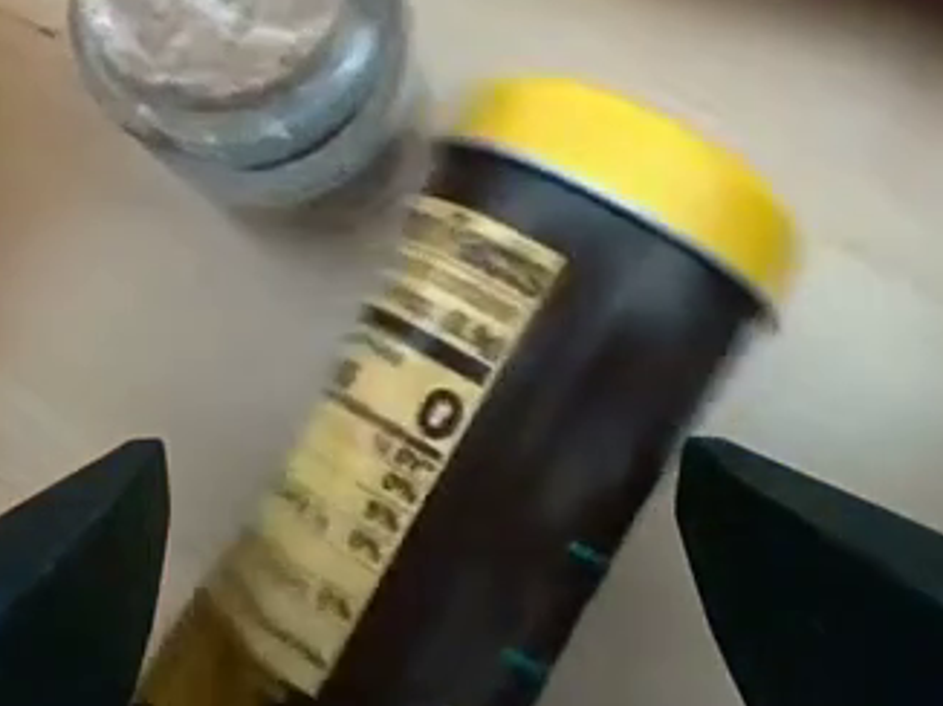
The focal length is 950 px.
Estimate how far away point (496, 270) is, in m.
0.119
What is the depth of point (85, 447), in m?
0.169
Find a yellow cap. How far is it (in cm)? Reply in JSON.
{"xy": [640, 163], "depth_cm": 11.6}
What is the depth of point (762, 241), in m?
0.117
